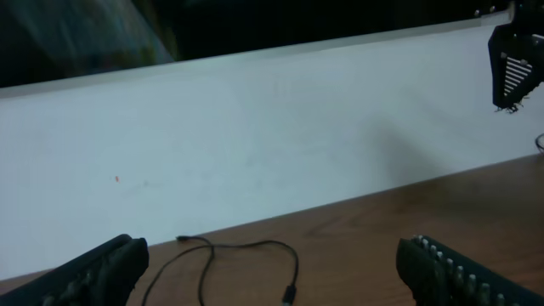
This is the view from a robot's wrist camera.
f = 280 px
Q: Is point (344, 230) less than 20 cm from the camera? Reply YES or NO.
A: NO
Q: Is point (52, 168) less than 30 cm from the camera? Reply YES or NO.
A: NO
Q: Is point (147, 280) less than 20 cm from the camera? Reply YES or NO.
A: NO
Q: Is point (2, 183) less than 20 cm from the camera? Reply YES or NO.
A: NO
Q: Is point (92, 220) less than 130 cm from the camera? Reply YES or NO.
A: YES
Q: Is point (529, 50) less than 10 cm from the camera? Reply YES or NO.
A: NO
